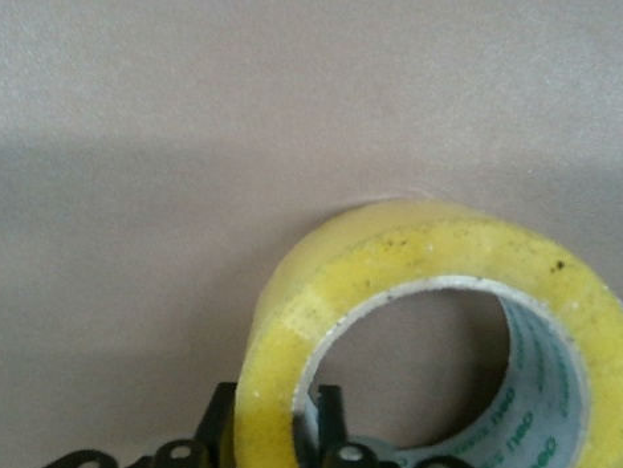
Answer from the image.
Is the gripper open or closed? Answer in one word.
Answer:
Open
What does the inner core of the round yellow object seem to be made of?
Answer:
The inner core seems to be made of cardboard.
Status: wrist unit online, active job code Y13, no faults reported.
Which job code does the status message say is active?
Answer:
The active job code is Y13.
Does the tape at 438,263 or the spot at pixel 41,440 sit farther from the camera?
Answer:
spot at pixel 41,440
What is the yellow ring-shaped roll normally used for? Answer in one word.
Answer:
Sealing
